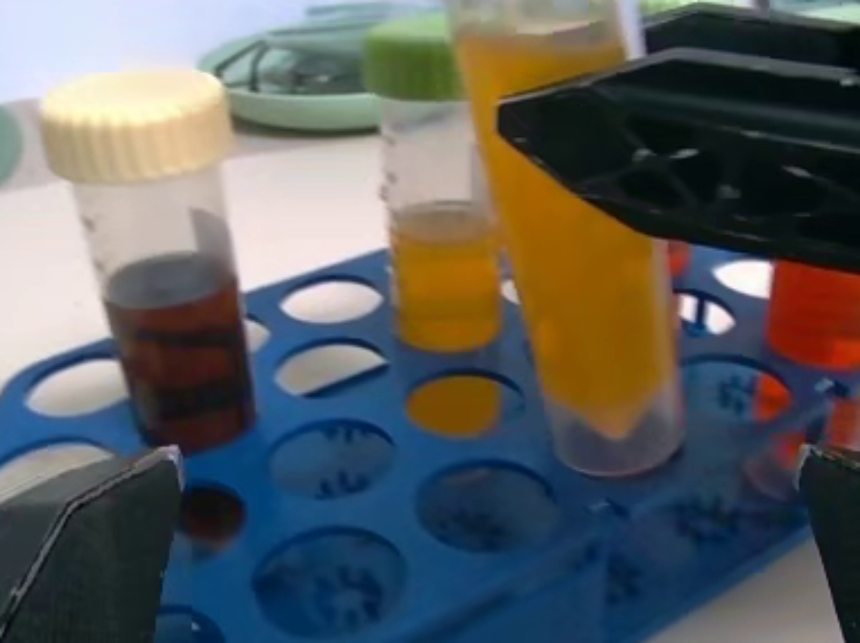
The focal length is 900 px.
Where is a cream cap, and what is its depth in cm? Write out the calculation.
Pixel: (150, 125)
Opposite edges: (41, 132), (228, 121)
Size in the image = √((228 − 41)² + (132 − 121)²) = 187 px
Physical size ≈ 3.2 cm
Depth = focal length × physical size / size in the image = 900 × 3.2 / 187 = 15.4 cm
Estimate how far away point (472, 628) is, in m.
0.157
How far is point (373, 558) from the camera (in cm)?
16.5
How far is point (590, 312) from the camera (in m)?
0.158
